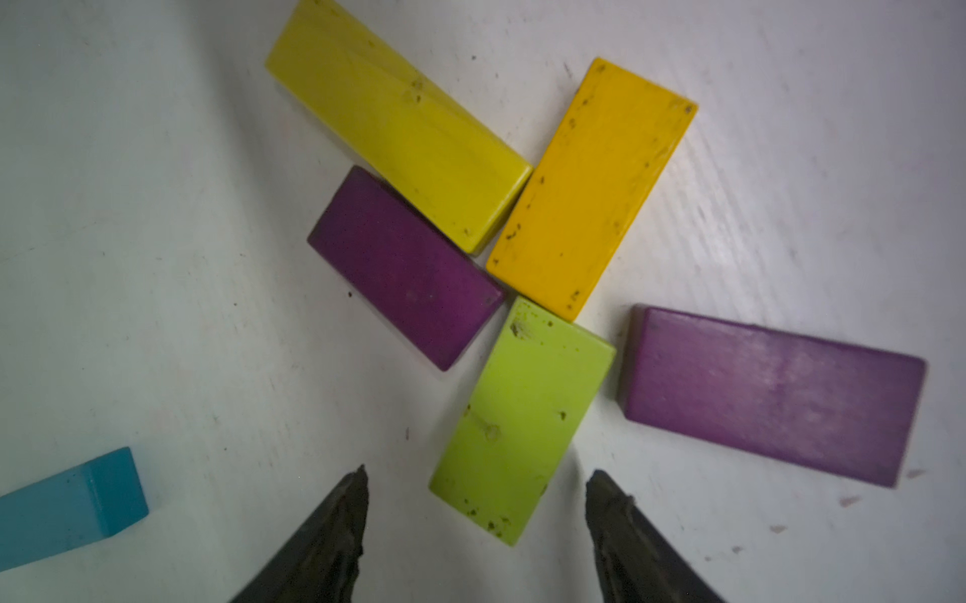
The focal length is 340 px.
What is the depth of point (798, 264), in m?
0.091
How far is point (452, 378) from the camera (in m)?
0.115
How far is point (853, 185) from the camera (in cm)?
8.7
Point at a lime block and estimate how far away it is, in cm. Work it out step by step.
Pixel: (521, 418)
Edges: (469, 519), (568, 322)
Span in pixels = √((568 − 469)² + (519 − 322)²) = 220 px
Actual span ≈ 6.2 cm
Depth = focal length × actual span ÷ span in pixels = 340 × 6.2 ÷ 220 = 9.6 cm
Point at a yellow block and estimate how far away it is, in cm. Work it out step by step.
Pixel: (398, 124)
Edges: (286, 24), (506, 215)
Span in pixels = √((506 − 286)² + (215 − 24)²) = 291 px
Actual span ≈ 9.0 cm
Depth = focal length × actual span ÷ span in pixels = 340 × 9.0 ÷ 291 = 10.5 cm
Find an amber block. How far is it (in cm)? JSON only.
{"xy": [589, 187], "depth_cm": 8.9}
